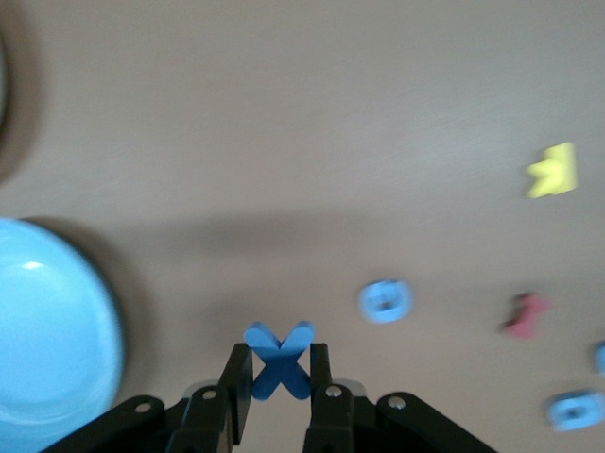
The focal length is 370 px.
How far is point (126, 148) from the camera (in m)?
0.287
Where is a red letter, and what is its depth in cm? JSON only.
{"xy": [525, 314], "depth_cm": 27.0}
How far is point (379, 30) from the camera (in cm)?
25.8
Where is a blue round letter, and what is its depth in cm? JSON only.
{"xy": [386, 301], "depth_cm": 27.7}
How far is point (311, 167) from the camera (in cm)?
27.4
